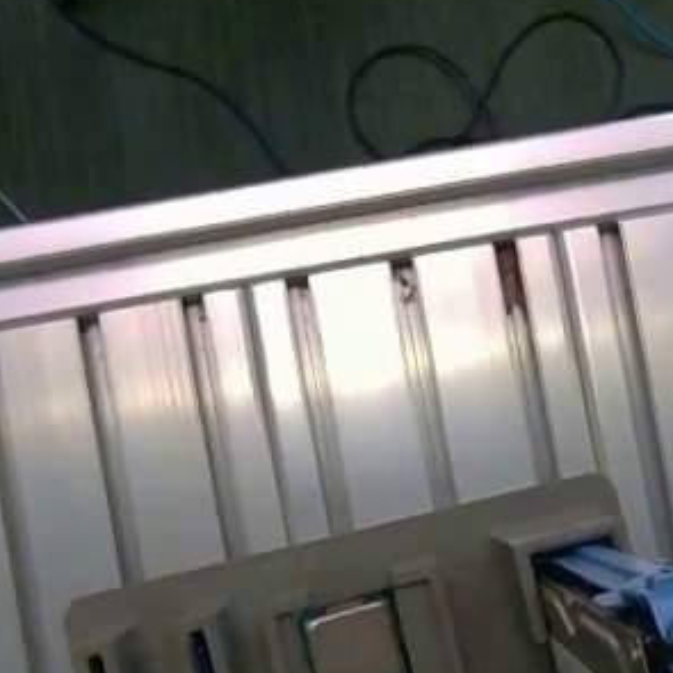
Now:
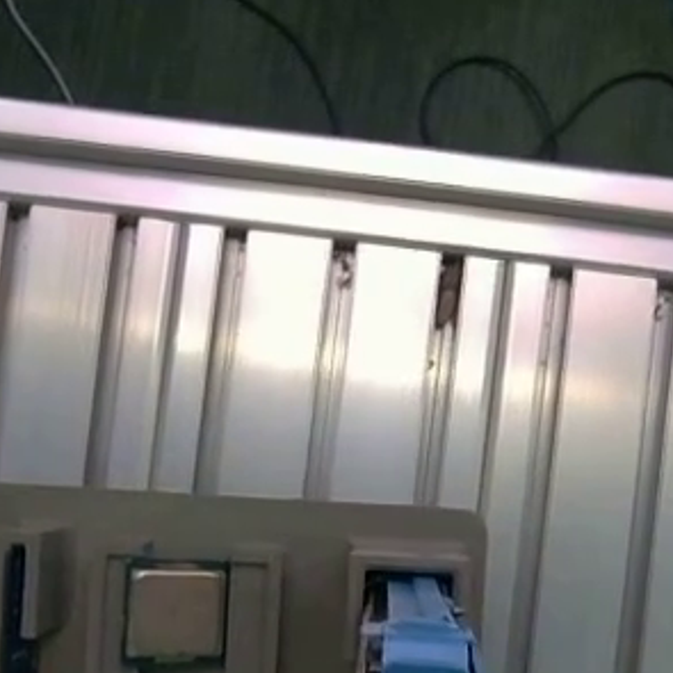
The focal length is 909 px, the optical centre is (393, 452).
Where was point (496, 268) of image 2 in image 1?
[546, 242]
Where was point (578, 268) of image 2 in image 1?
[621, 219]
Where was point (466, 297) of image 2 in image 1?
[527, 277]
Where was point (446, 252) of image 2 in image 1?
[496, 241]
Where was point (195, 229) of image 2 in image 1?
[257, 289]
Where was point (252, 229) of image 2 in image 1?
[310, 273]
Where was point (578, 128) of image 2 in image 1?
[503, 88]
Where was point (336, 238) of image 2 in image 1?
[391, 258]
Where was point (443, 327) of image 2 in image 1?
[513, 310]
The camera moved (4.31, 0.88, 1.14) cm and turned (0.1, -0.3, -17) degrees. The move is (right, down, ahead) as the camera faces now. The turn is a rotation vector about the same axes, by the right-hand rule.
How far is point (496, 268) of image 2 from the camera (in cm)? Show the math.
In image 1: (546, 242)
Lens distortion: small
Corrected for the turn = (546, 242) rotated by (-0.1, 0.3, 17) degrees = (605, 298)
Shift in x = 605 - 496 = 109 px
Pixels from centre = 605 - 393 = 212 px
Depth = (focal length * move right - pixels from centre * move ahead) / shift = (909 * 4.31 - 212 * 1.14) / 109 = (3917.79 - 241.68) / 109 = 3676.11 / 109 = 33.7 cm
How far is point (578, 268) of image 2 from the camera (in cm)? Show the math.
In image 1: (621, 219)
Lens distortion: small
Corrected for the turn = (621, 219) rotated by (-0.1, 0.3, 17) degrees = (684, 298)
Shift in x = 684 - 578 = 106 px
Pixels from centre = 684 - 393 = 291 px
Depth = (focal length * move right - pixels from centre * move ahead) / shift = (909 * 4.31 - 291 * 1.14) / 106 = (3917.79 - 331.74) / 106 = 3586.05 / 106 = 33.8 cm
